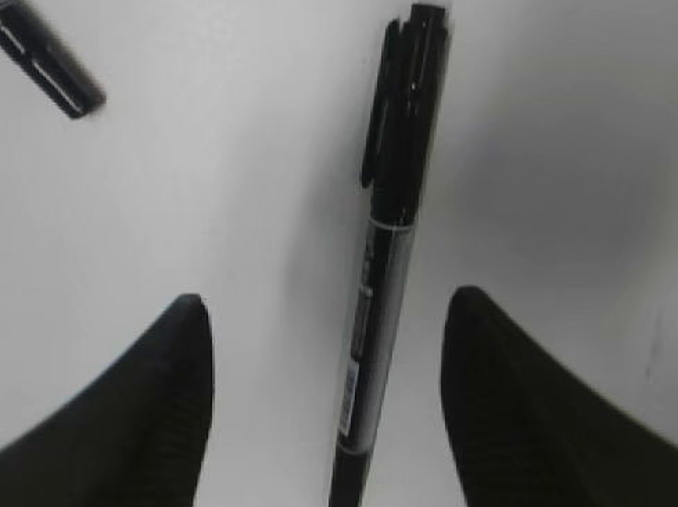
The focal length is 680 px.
how far is point [528, 122] from point [351, 319] in real life
(a) 6.4 in (b) 2.5 in (c) 4.0 in
Answer:
b
distance camera point [528, 122]
(a) 1.3 in (b) 12.7 in (c) 2.8 in (d) 6.0 in
Answer:
d
Can you tell how far point [472, 313] is from the camera?
(a) 2.8 in (b) 4.2 in
Answer:
b
Measure the straight-line distance from point [431, 258] to point [311, 287].
(a) 0.7 in (b) 0.5 in (c) 1.2 in
Answer:
c
distance from point [472, 313] to point [158, 50]?
(a) 6.4 in (b) 3.7 in (c) 11.0 in (d) 2.1 in
Answer:
b
